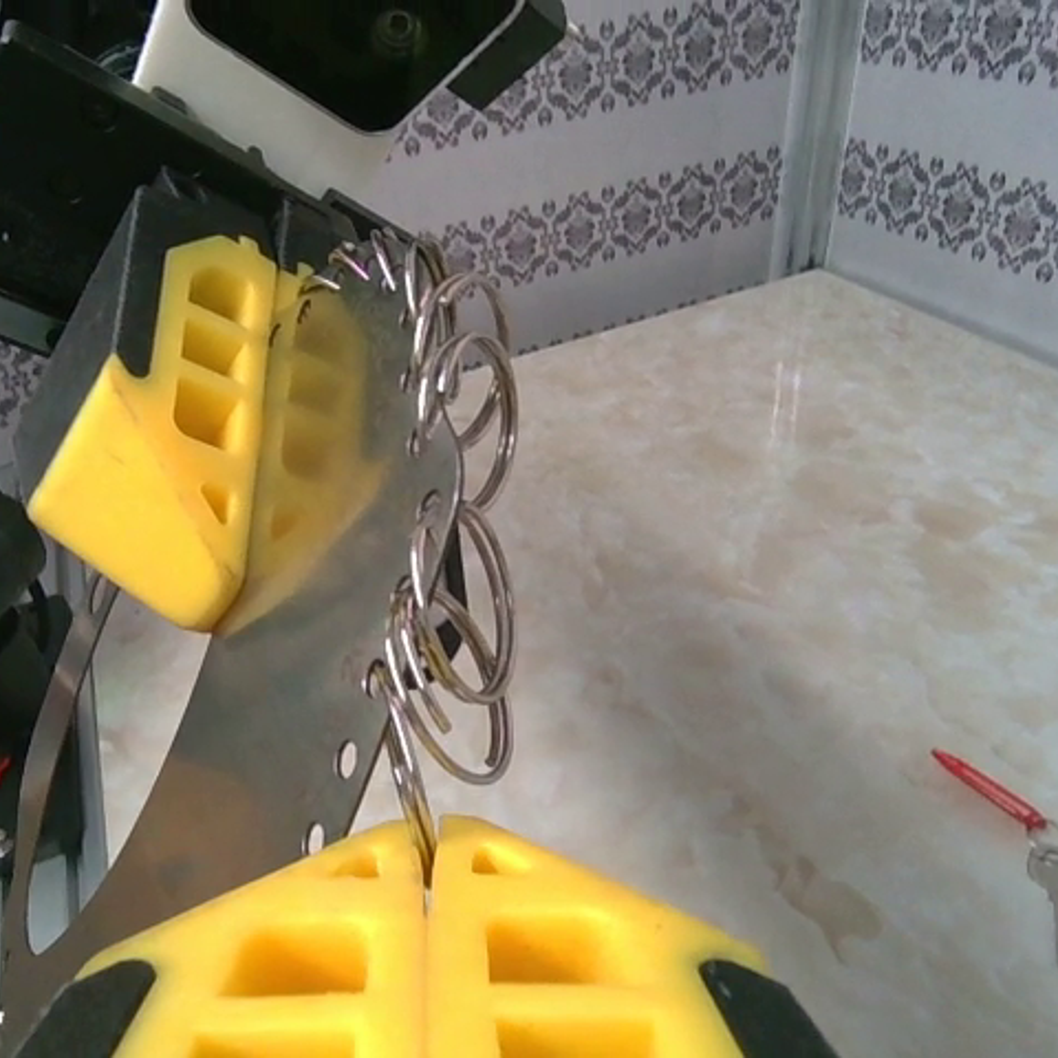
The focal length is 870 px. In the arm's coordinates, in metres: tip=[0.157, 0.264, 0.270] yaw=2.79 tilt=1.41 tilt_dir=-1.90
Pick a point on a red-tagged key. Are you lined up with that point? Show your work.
Red-tagged key: at (962, 770)
Spot straight below the gripper: (431, 865)
Offset right in the image ≈ 0.207 m
Offset up in the image ≈ 0.192 m
Image right, in the arm's axes = (cos(yaw), sin(yaw)) = (cos(2.79), sin(2.79)) = (-0.939, 0.344)
Image up, in the arm's axes = (-sin(yaw), cos(yaw)) = (-0.344, -0.939)
Move = offset right · image right + offset up · image up = 0.207 · (-0.939, 0.344) + 0.192 · (-0.344, -0.939) = (-0.260, -0.109) m
Target = tip + move = (0.157, 0.264) + (-0.260, -0.109) = (-0.103, 0.155) m
Distance to move = √((-0.260)² + (-0.109)²) = 0.282 m
Lined up (within 0.02 m)? 0.282 ≥ 0.02, so no
